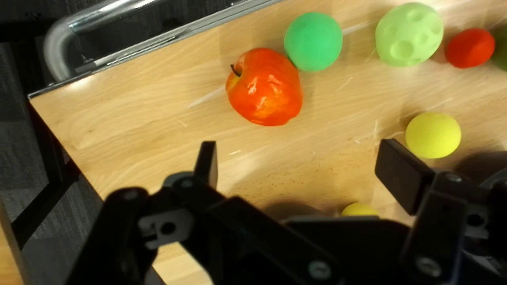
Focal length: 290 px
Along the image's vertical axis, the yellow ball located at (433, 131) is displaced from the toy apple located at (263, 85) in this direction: down.
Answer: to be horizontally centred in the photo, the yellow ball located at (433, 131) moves left.
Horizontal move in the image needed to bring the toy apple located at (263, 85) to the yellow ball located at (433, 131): right.
